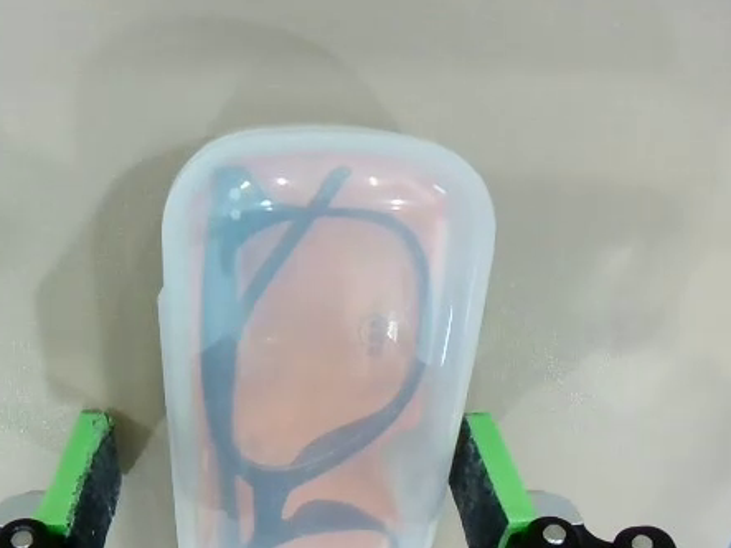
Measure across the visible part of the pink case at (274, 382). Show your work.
Actual size ≈ 6.6 cm
Opposite edges: (164, 380), (467, 386)
Apparent size = √((467 - 164)² + (386 - 380)²) = 303 px
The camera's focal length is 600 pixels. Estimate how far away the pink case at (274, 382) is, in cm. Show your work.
Depth = focal length · actual size / apparent size = 600 · 6.6 / 303 = 13.1 cm
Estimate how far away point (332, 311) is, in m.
0.12
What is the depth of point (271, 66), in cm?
12.0
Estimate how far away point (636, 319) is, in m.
0.13
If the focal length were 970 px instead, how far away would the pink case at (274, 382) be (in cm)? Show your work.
Depth = focal length · actual size / apparent size = 970 · 6.6 / 303 = 21.1 cm
